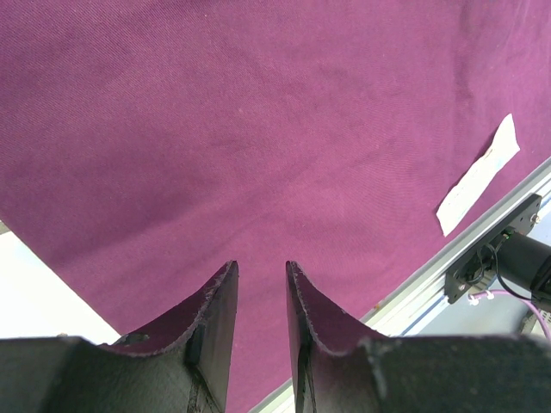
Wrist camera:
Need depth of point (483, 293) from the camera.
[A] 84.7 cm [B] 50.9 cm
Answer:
[B] 50.9 cm
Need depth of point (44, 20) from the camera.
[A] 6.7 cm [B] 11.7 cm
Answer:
[B] 11.7 cm
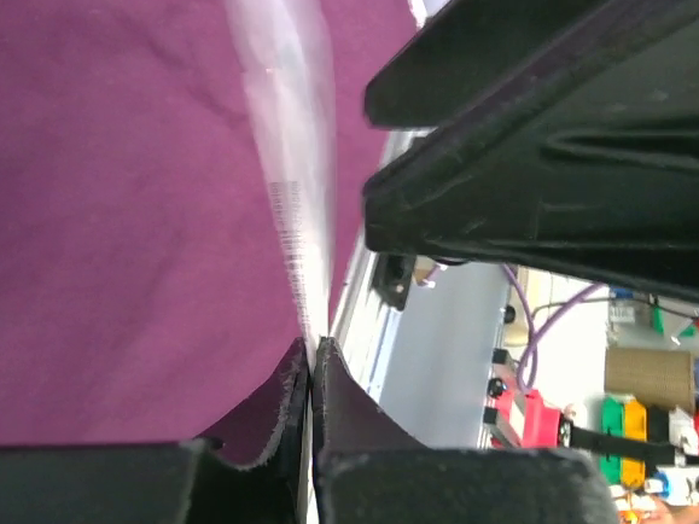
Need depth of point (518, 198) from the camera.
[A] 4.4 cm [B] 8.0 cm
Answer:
[B] 8.0 cm
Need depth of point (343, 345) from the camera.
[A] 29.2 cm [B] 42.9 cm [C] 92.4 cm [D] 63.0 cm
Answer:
[B] 42.9 cm
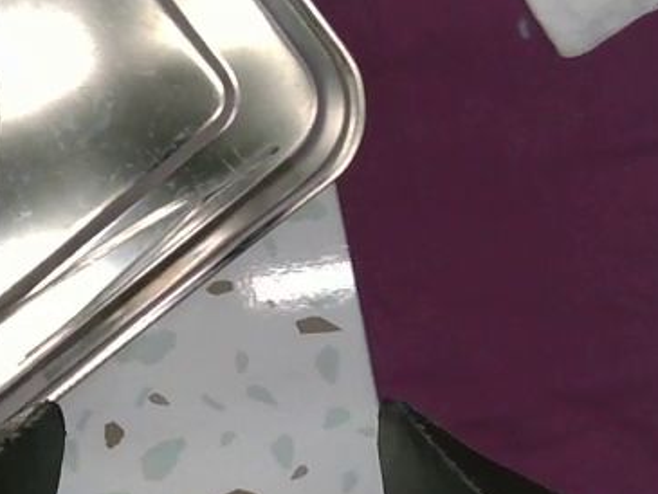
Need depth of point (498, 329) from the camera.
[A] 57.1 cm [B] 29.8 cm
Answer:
[B] 29.8 cm
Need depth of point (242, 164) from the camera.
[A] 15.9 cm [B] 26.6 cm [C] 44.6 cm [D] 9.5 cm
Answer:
[B] 26.6 cm
